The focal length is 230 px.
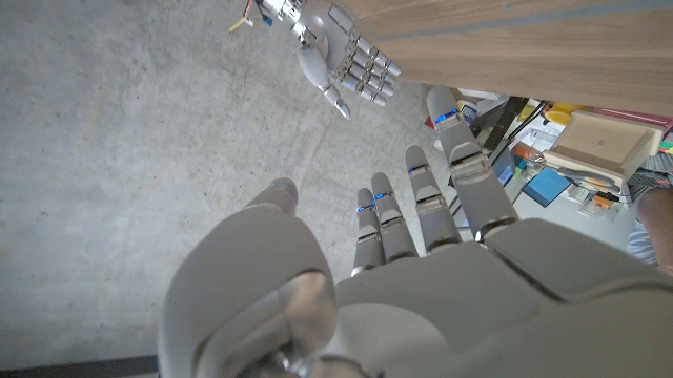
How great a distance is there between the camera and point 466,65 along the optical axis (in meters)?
0.600

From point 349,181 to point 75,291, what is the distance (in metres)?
1.163

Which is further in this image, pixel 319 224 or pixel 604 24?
pixel 319 224

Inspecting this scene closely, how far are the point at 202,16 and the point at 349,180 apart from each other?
800 millimetres

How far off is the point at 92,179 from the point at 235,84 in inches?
21.20

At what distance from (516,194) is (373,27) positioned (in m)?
2.022

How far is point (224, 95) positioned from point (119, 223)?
570 mm

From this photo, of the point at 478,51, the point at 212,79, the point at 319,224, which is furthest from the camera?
the point at 319,224

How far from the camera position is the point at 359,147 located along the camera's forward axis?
1.142 m

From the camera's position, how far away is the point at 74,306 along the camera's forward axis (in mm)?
886

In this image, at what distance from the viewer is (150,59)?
27.44 inches

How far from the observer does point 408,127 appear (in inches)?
48.26

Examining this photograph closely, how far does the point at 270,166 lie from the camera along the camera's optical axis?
3.261 ft

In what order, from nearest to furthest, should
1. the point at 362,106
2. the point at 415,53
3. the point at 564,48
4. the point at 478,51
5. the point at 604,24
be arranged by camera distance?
1. the point at 604,24
2. the point at 564,48
3. the point at 478,51
4. the point at 415,53
5. the point at 362,106

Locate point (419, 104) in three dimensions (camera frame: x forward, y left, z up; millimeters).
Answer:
(1195, -417, 454)

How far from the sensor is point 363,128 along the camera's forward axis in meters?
1.110

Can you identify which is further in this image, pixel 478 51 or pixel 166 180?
pixel 166 180

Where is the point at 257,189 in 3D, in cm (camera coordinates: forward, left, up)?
(101.0, 34.9, 4.4)

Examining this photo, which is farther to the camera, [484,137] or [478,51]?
[484,137]

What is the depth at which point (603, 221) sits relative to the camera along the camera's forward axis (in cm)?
162.7

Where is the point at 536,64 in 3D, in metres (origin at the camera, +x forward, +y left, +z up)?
(0.460, -0.393, 0.247)

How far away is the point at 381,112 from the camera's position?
3.663ft

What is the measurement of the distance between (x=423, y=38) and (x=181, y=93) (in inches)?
29.56
